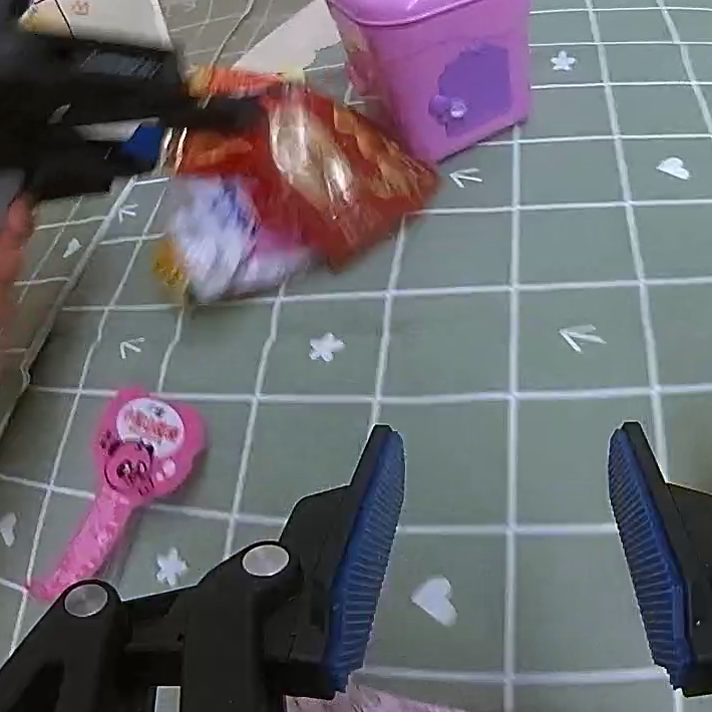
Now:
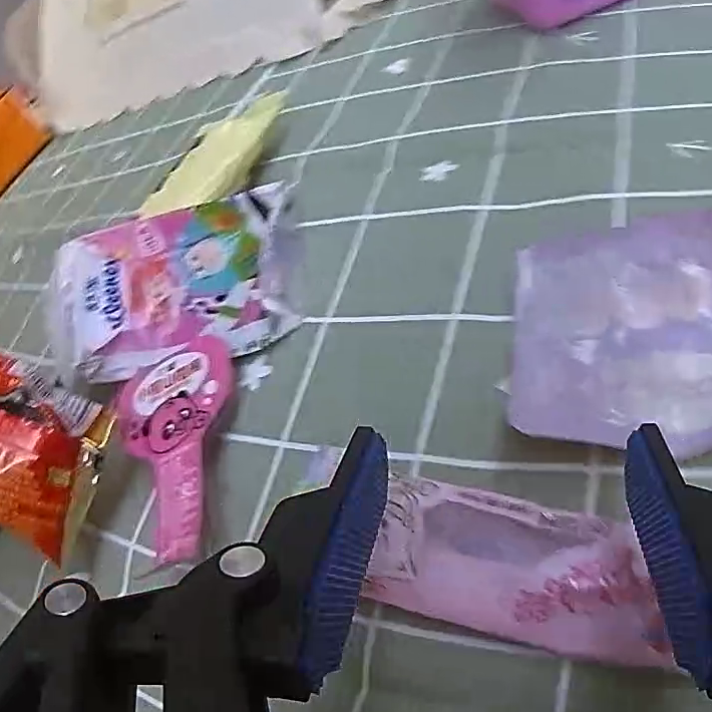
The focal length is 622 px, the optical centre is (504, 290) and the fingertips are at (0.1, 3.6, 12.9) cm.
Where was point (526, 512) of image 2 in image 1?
out of view
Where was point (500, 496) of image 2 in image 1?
[435, 708]
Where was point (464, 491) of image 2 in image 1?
[404, 703]
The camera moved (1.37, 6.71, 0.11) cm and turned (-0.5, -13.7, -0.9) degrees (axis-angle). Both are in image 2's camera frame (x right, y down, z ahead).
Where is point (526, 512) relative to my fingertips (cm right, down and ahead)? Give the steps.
Match in image 1: out of view, so can't triangulate
Estimated depth ≈ 14.1 cm
Right of the camera ≈ 0.5 cm
Down from the camera ≈ 5.3 cm
From the fingertips = (right, down, depth) − fingertips = (0.5, 5.3, 14.1) − (0.1, 3.6, 12.9) = (0.4, 1.7, 1.2) cm
Between the fingers? no
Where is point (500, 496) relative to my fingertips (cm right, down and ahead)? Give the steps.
Match in image 1: (435, 708)
Lens distortion: too large to triangulate
Estimated depth ≈ 14.5 cm
Right of the camera ≈ -0.1 cm
Down from the camera ≈ 5.0 cm
From the fingertips = (right, down, depth) − fingertips = (-0.1, 5.0, 14.5) − (0.1, 3.6, 12.9) = (-0.2, 1.4, 1.6) cm
Between the fingers? maybe
